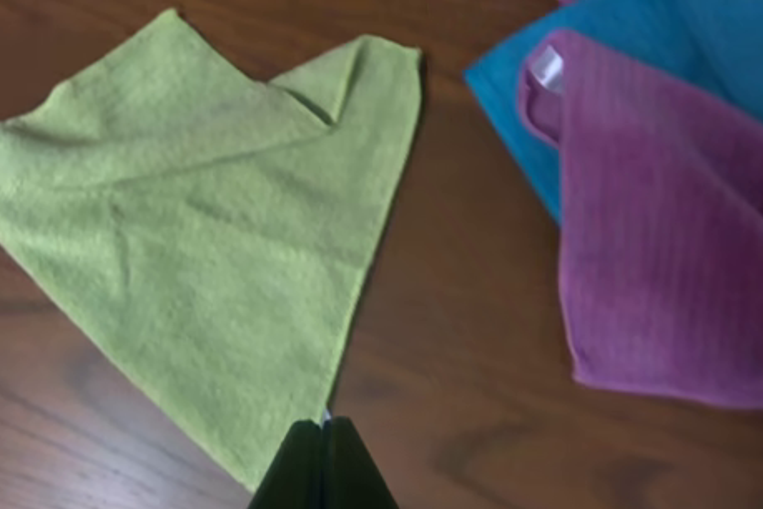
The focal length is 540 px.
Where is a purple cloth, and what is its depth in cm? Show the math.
Pixel: (705, 248)
Opposite edges: (684, 84), (684, 398)
Size in pixels = 398 - 84 = 314 px
True size ~ 17.6 cm
Distance from the camera = focal length * true size / size in pixels = 540 * 17.6 / 314 = 30.3 cm
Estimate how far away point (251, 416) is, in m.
0.324
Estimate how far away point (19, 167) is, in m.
0.352
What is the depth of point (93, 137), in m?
0.358
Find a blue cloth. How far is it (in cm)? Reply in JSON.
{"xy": [757, 45], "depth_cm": 30.2}
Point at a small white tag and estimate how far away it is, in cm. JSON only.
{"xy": [546, 69], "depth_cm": 32.4}
